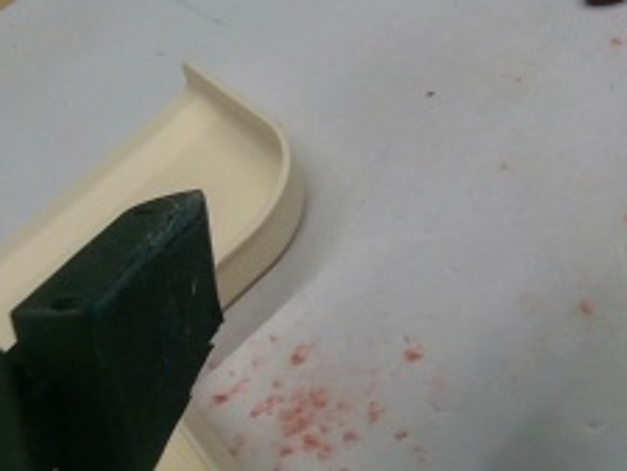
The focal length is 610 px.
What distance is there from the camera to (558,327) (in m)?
0.143

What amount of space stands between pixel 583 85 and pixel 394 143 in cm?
6.3

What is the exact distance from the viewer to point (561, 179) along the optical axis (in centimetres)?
16.7

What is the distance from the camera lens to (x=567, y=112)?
180 mm

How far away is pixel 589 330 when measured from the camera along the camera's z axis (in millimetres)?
139

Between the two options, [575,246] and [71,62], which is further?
[71,62]

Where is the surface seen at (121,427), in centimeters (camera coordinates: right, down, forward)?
(-2.4, 2.4, 7.8)

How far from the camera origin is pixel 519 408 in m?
0.135

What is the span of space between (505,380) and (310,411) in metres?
0.051

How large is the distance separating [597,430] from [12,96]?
297 millimetres

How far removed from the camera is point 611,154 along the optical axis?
0.541ft

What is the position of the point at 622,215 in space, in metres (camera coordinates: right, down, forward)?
(0.083, -0.005, 0.153)

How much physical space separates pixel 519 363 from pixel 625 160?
6.8cm

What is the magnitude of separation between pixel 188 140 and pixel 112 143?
1.57 inches

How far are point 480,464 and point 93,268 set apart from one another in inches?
3.75

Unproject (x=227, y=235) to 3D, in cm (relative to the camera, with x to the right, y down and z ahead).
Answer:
(-2.7, 0.0, 20.3)

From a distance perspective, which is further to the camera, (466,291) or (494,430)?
(466,291)

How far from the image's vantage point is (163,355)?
88mm

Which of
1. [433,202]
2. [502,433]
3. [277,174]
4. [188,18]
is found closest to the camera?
[502,433]

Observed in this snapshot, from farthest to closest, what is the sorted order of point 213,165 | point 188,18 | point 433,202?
1. point 188,18
2. point 213,165
3. point 433,202

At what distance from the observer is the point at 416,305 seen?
16.2 cm

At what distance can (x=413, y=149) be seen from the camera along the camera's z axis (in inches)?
7.68

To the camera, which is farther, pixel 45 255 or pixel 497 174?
pixel 45 255
